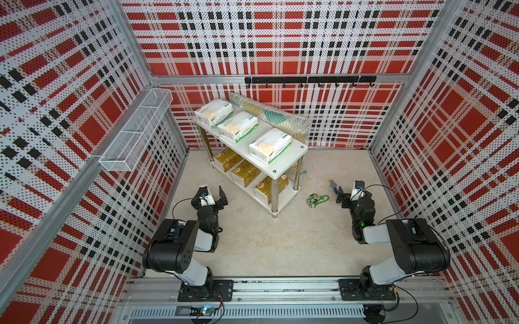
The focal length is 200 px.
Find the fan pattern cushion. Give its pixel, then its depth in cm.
(299, 125), 80.8 cm
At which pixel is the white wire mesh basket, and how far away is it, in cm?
(123, 155), 69.3 cm
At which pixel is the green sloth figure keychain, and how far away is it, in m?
(313, 199), 0.989 m
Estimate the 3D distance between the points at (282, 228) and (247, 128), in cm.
47.8
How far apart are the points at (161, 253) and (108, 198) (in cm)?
40.3
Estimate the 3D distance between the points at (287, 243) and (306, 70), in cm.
78.5
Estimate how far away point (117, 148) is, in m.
0.689
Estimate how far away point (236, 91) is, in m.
0.989
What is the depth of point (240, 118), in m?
0.775
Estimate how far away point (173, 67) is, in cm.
88.7
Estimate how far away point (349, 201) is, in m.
0.843
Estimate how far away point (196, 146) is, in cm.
127.6
